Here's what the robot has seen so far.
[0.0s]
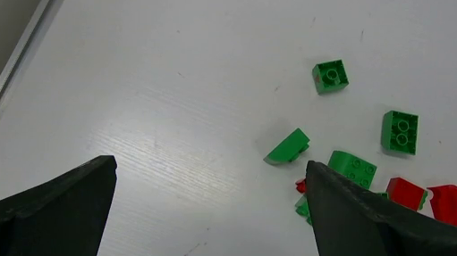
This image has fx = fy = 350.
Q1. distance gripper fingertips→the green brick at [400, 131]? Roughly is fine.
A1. 32 cm from the fingertips.

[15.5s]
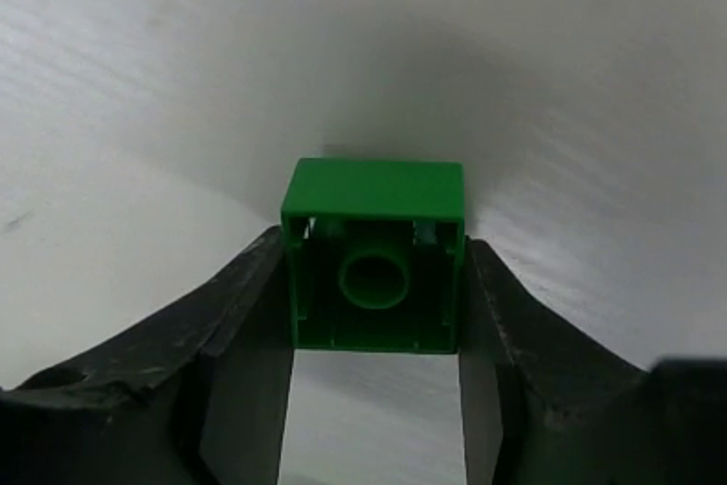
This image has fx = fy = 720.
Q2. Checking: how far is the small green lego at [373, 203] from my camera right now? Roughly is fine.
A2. I'd estimate 13 cm.

